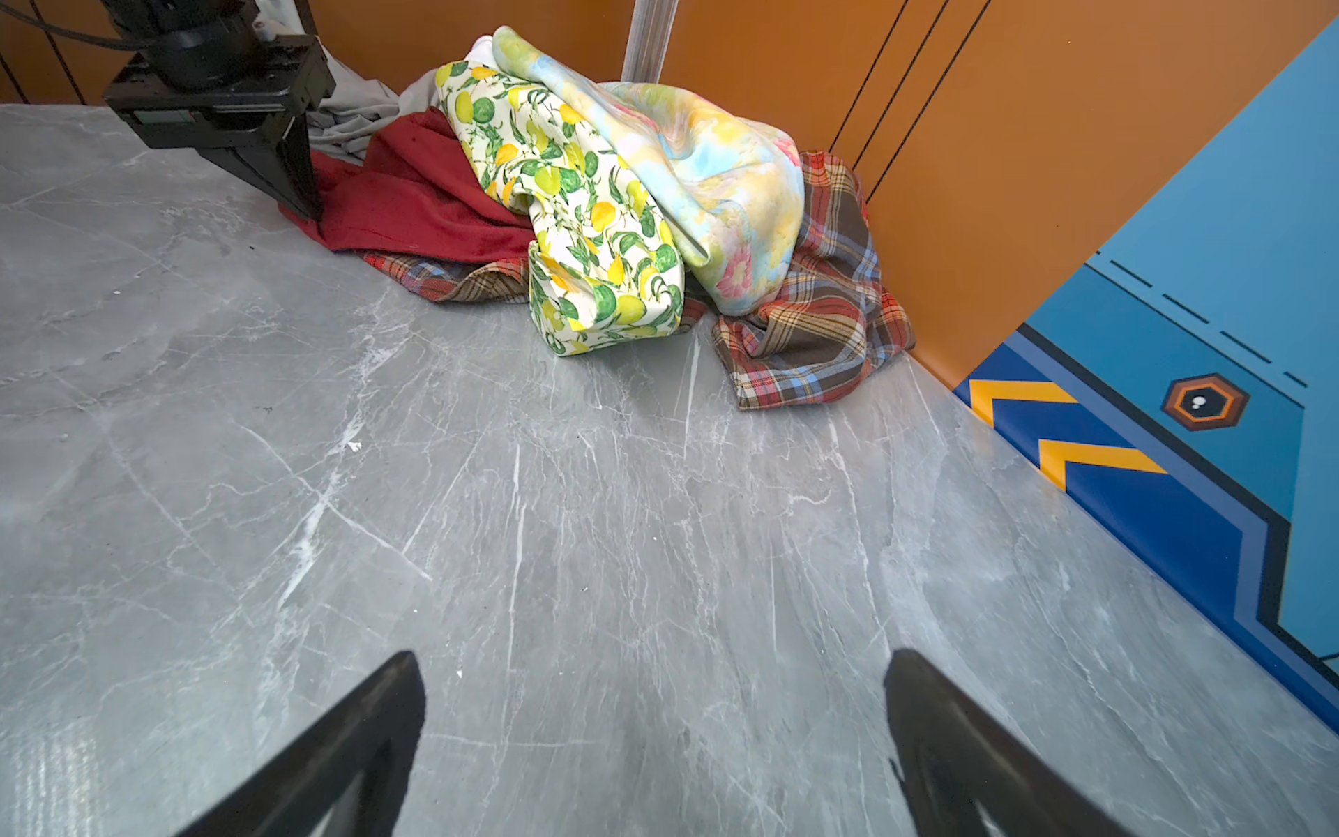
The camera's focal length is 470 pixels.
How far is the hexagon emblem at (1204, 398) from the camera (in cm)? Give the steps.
Physical span ≈ 4.2 cm
Edge pixels: (1202, 376), (1209, 429)
Span in the image = √((1209 − 1202)² + (429 − 376)²) = 53 px
Depth = focal length × physical span ÷ span in the image = 470 × 4.2 ÷ 53 = 37.2 cm
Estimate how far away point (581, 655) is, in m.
0.24
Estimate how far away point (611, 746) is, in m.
0.22
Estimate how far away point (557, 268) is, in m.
0.28
